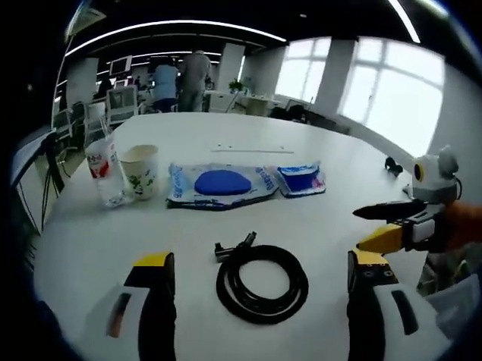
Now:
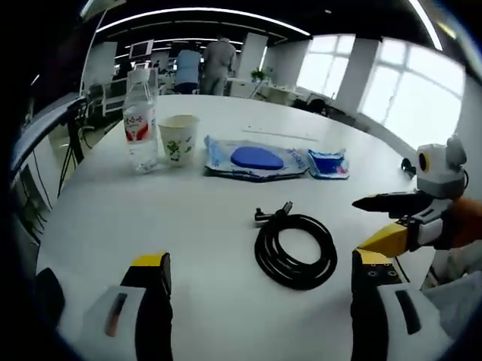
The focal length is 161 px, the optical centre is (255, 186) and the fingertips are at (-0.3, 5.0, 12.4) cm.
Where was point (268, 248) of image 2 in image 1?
[230, 285]
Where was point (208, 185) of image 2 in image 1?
[170, 219]
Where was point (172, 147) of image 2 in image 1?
[134, 181]
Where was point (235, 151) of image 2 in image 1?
[199, 177]
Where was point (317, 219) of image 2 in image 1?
[284, 248]
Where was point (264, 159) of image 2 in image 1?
[230, 183]
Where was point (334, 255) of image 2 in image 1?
[305, 285]
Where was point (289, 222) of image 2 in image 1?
[253, 254]
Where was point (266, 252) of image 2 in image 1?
[226, 290]
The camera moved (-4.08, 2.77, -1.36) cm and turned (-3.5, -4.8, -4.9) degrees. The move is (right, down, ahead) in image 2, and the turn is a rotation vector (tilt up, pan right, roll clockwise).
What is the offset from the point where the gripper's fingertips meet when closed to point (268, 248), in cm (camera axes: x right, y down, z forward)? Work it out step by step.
Same point in image 1: (230, 285)
Lens distortion: too large to triangulate
Depth by eye ≈ 17.9 cm
Right of the camera ≈ 1.5 cm
Down from the camera ≈ 7.3 cm
Offset = (right, down, depth) - fingertips = (1.5, 7.3, 17.9) - (-0.3, 5.0, 12.4) = (1.8, 2.3, 5.5) cm
Between the fingers? no
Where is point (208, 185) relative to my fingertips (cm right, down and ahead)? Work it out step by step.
Same point in image 1: (170, 219)
Lens distortion: too large to triangulate
Depth by eye ≈ 25.2 cm
Right of the camera ≈ -7.7 cm
Down from the camera ≈ -0.2 cm
Offset = (right, down, depth) - fingertips = (-7.7, -0.2, 25.2) - (-0.3, 5.0, 12.4) = (-7.4, -5.2, 12.8) cm
Between the fingers? no
